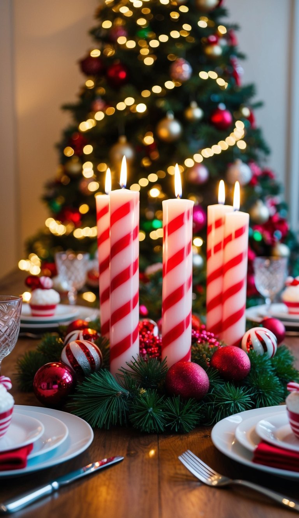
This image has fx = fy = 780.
Longest side of the candy cane striped candle located at (124, 273) — how long? Measure in meters. Round it.
Around 0.4 m.
Estimate the physical length of the stacked plate located at (57, 318) from the picture. Measure in meters. Round it.
Around 0.2 m.
how long is the white plate located at (54, 325)
Measure in meters. Round it.
Around 0.2 m.
I'd like to know the distance between the candy cane striped candle located at (124, 273) and the white plate located at (54, 325). Measure in meters. Round it.
Around 0.6 m.
check: width of the red ornament ball located at (53, 384) < 0.12 m?
Yes.
